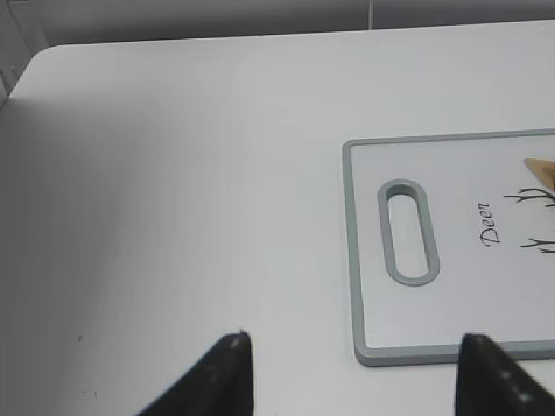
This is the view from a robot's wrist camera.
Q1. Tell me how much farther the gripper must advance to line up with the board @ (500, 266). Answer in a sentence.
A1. To be level with the board @ (500, 266), the gripper must still advance 290 millimeters.

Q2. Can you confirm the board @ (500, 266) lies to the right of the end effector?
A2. Yes.

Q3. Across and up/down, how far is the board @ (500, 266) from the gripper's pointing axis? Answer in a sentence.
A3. Aligning the claw with the board @ (500, 266) in the gripper frame takes 115 millimeters to the right and 107 millimeters down.

